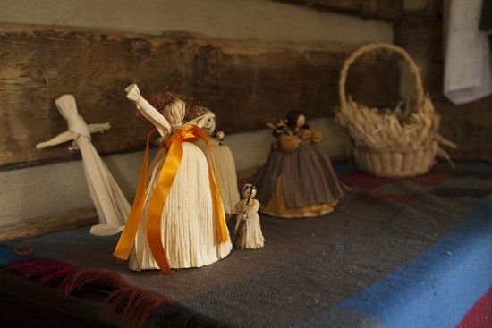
Input: How far does the camera sit from the orange ribbon @ x=164, y=193? No need to be exact.
Output: 956 mm
Input: How far does the camera sit from the surface at x=50, y=109? No need to be exact.
Output: 1109 mm
Input: How far does the camera sit from the woven straw basket @ x=392, y=127? No need to be exact.
Output: 1400 mm
Input: How far does the camera sit from the corn husk doll with raised arms @ x=173, y=198? No need to be exact.
Output: 963 mm
Input: How far does the camera sit from the corn husk doll in purple dress @ x=297, y=173? No need to be exact.
Output: 1171 mm
Input: How far does the camera sit from the corn husk skirt @ x=182, y=216? No need to be exact.
Output: 963 mm
Input: how far away is the corn husk doll with raised arms @ x=173, y=198 from the corn husk doll in purple dress @ x=297, y=173
No need to be exact.
Output: 262 mm
Input: which is nearer, the surface at x=104, y=16 or the surface at x=445, y=112
Output: The surface at x=104, y=16
